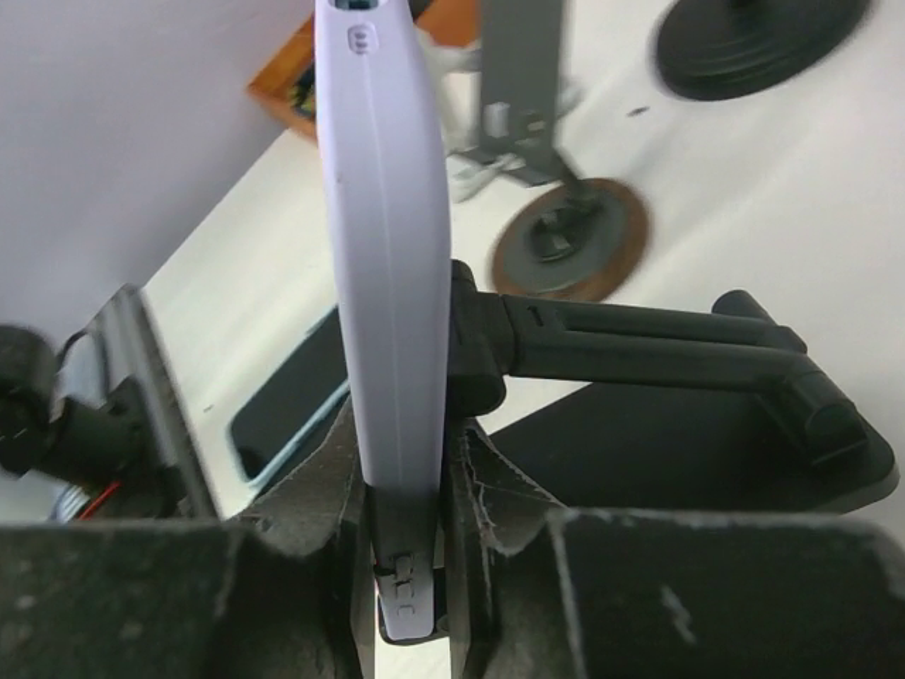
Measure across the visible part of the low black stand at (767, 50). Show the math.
Actual size ~ 9.2 cm
Edge pixels: (656, 50), (832, 50)
Size in pixels = 832 - 656 = 176 px
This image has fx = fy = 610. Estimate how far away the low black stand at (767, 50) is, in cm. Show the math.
Distance = focal length * actual size / size in pixels = 610 * 9.2 / 176 = 31.9 cm
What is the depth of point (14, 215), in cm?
65.6
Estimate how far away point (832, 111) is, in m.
0.28
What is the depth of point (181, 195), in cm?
72.8
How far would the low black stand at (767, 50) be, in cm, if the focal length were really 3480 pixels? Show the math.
Distance = focal length * actual size / size in pixels = 3480 * 9.2 / 176 = 181.9 cm
